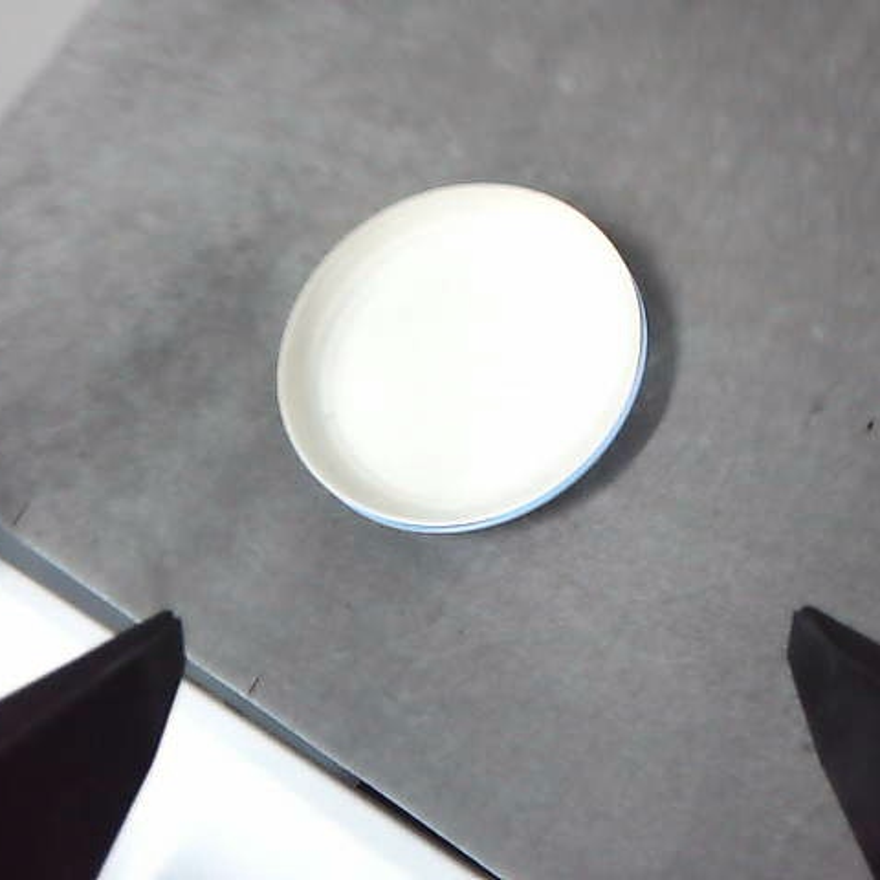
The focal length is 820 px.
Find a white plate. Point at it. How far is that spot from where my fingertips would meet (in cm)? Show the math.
Where the fingertips would meet: pixel (492, 635), depth ~ 12.3 cm
White plate: pixel (464, 343), depth ~ 46.6 cm
Ahead = object depth - fingertip depth = 46.6 - 12.3 = 34.3 cm
Right of the fingertips ~ -1.3 cm
Down from the fingertips ~ -8.3 cm
Straight-line distance = sqrt(ahead**2 + right**2 + down**2) = sqrt(34.3**2 + (-1.3)**2 + (-8.3)**2) = 35.3 cm
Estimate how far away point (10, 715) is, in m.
0.09
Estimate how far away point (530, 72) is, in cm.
55.0
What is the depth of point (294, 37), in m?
0.65
